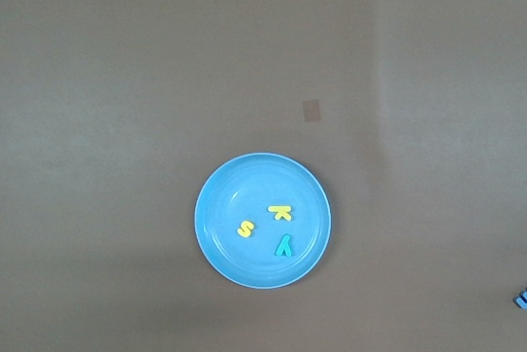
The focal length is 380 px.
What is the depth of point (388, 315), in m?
0.593
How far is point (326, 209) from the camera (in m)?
0.548
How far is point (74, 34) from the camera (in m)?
0.536
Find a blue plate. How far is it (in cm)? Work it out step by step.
Pixel: (262, 215)
Opposite edges: (195, 220), (330, 220)
Apparent size = 330 - 195 = 135 px
Physical size: about 19.7 cm
Depth = focal length * physical size / apparent size = 380 * 19.7 / 135 = 55.5 cm
